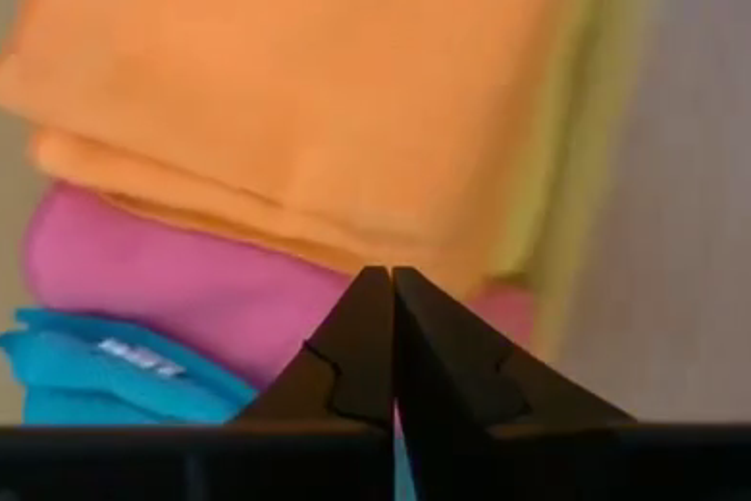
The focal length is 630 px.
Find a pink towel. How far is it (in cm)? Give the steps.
Location: (237, 299)
Endpoints: (163, 332), (196, 233)
Size in the image = sqrt((196 - 163)^2 + (332 - 233)^2) = 104 px
Physical size: about 3.3 cm
Distance from the camera = focal length * physical size / size in the image = 630 * 3.3 / 104 = 20.0 cm
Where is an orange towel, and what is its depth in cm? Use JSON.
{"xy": [266, 68], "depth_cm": 17.3}
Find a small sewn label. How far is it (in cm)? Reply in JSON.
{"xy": [147, 359], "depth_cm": 19.0}
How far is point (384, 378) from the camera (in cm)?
6.7
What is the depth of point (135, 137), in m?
0.180
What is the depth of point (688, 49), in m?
0.186
